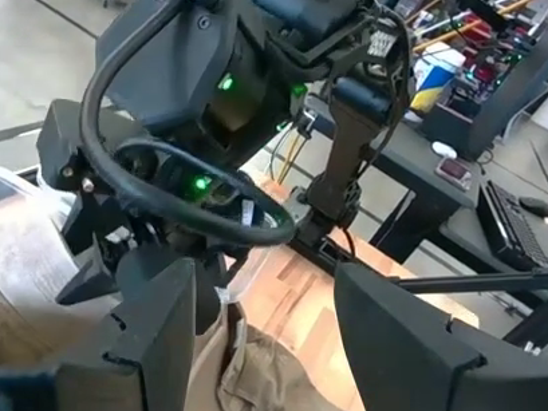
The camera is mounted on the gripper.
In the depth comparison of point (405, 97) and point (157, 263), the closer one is point (157, 263).
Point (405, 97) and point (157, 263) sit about 358 millimeters from each other.
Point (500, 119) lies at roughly 1095 millimeters from the camera.
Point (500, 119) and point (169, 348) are 1188 millimeters apart.
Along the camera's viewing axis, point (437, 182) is 1146 millimeters out.
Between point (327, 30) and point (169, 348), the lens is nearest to point (169, 348).
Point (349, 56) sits 243 millimeters from the camera.
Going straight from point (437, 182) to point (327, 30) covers 988 millimeters.
